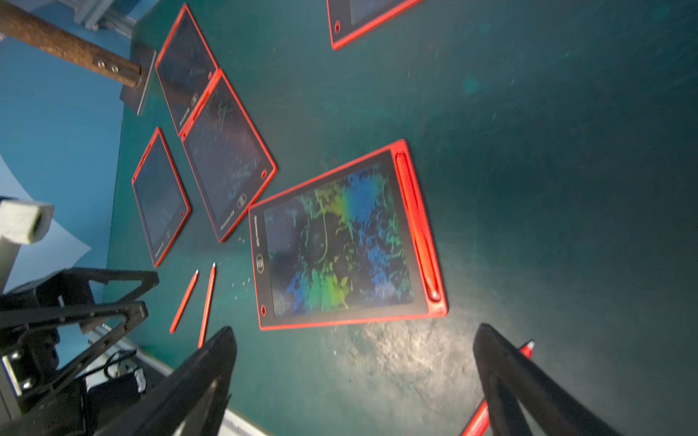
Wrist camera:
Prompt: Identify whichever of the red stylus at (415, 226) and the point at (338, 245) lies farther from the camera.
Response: point at (338, 245)

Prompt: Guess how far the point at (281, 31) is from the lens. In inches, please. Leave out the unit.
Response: 13.2

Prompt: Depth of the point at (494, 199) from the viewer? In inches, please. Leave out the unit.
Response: 7.5

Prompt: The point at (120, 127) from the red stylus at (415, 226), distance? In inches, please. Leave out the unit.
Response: 31.1

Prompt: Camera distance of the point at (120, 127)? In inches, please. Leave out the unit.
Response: 24.6

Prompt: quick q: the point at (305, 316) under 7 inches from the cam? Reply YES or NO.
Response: NO.

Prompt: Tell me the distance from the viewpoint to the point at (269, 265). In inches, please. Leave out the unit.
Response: 11.9

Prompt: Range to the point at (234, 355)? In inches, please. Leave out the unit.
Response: 3.8

